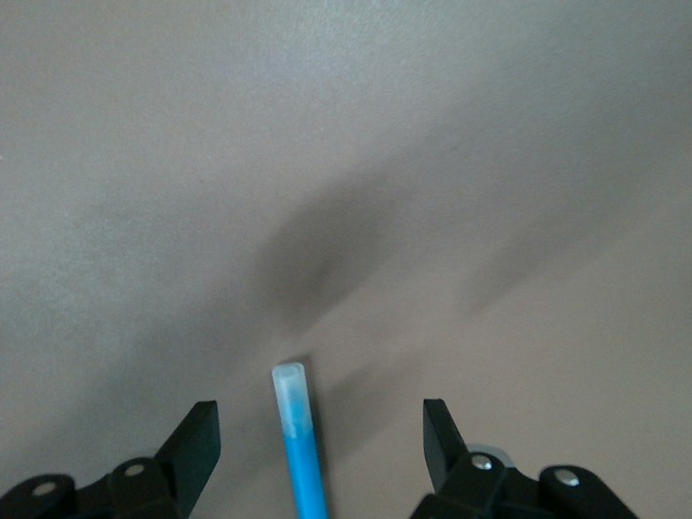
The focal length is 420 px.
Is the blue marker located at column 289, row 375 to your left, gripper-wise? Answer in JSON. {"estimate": true}
